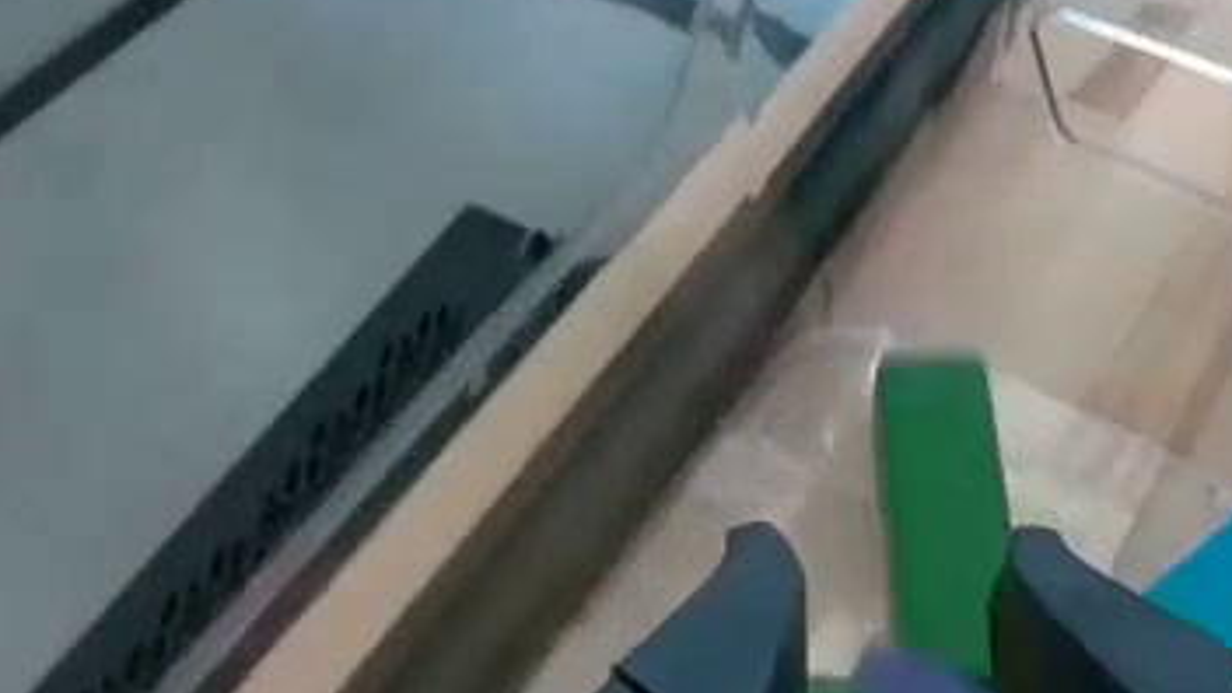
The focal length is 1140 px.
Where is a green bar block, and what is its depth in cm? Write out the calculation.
Pixel: (943, 498)
Edges: (886, 523), (1005, 514)
Span in the image = sqrt((1005 - 886)^2 + (523 - 514)^2) = 119 px
Real span: about 2.4 cm
Distance from the camera = focal length * real span / span in the image = 1140 * 2.4 / 119 = 23.0 cm
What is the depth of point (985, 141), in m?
0.317
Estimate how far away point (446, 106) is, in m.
1.488
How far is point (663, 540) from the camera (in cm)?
24.8
